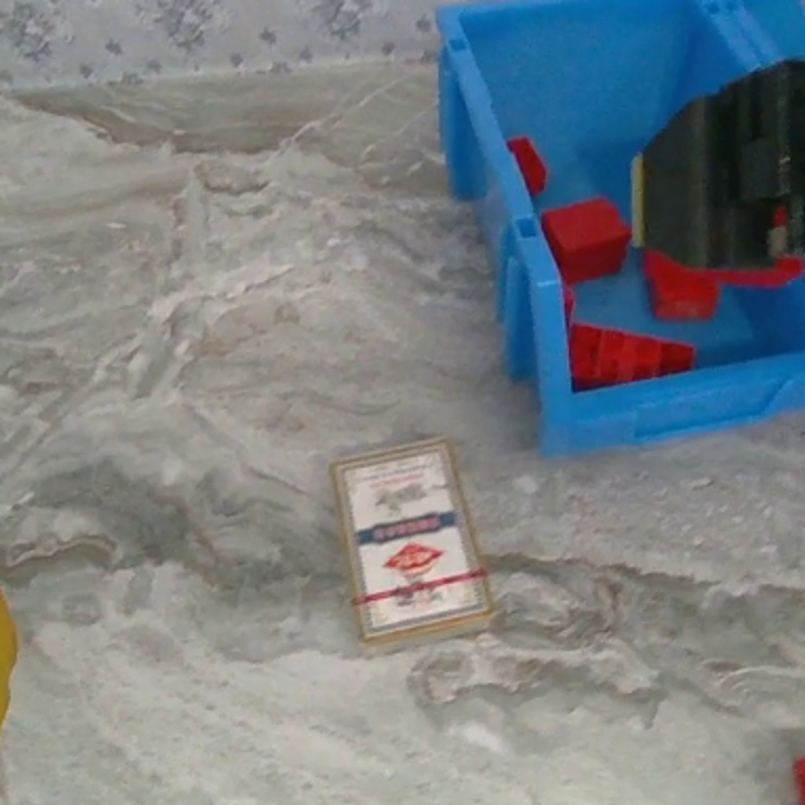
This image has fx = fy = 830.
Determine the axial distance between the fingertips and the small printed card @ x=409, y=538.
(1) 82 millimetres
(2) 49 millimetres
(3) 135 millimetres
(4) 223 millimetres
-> 4
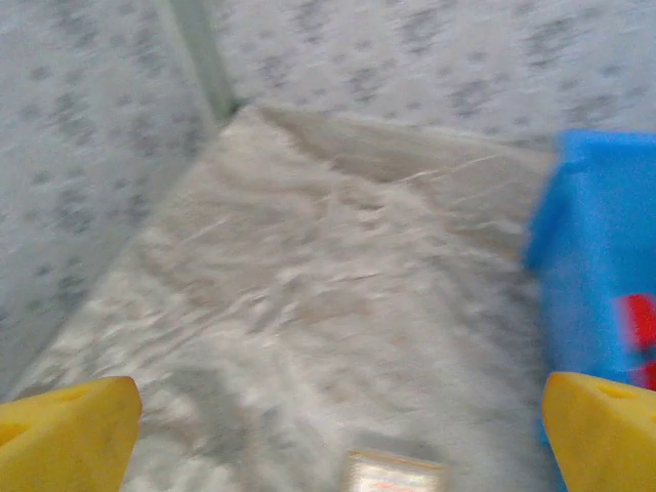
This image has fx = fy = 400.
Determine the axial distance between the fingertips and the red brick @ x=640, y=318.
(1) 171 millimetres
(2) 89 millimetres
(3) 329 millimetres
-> 1
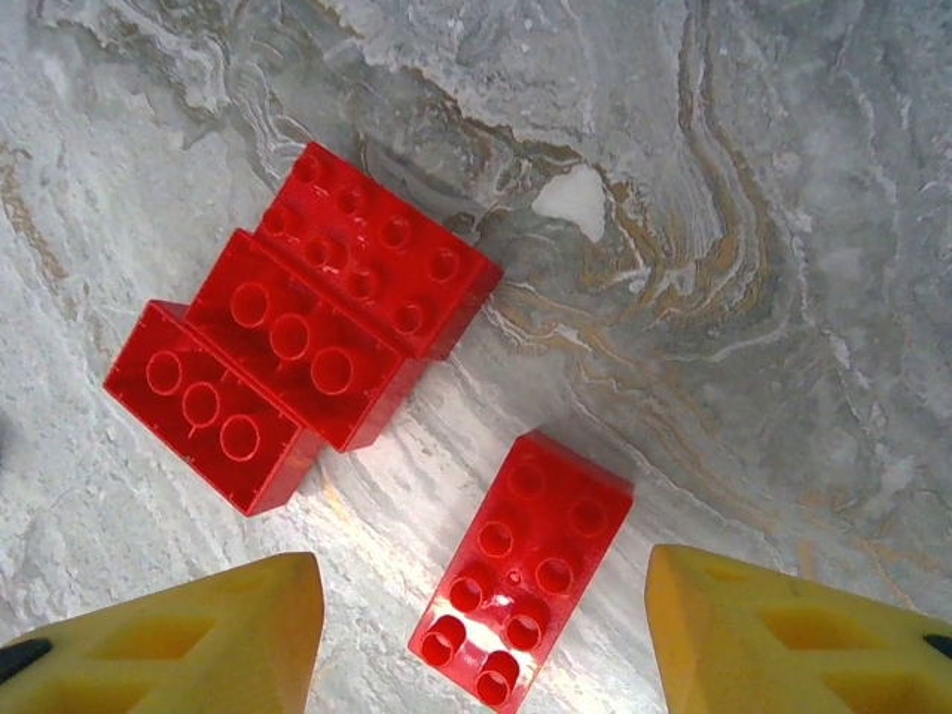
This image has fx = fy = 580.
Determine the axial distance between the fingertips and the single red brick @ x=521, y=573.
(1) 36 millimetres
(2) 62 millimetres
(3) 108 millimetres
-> 1
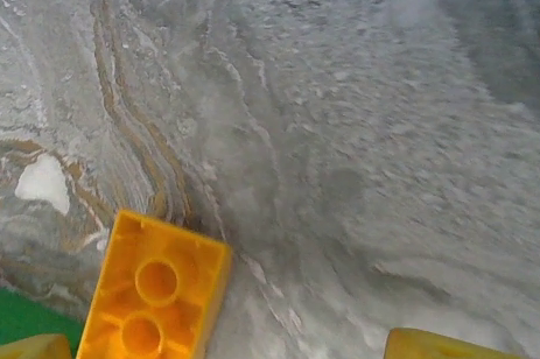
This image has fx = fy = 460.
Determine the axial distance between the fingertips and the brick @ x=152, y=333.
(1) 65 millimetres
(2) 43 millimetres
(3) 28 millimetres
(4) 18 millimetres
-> 3
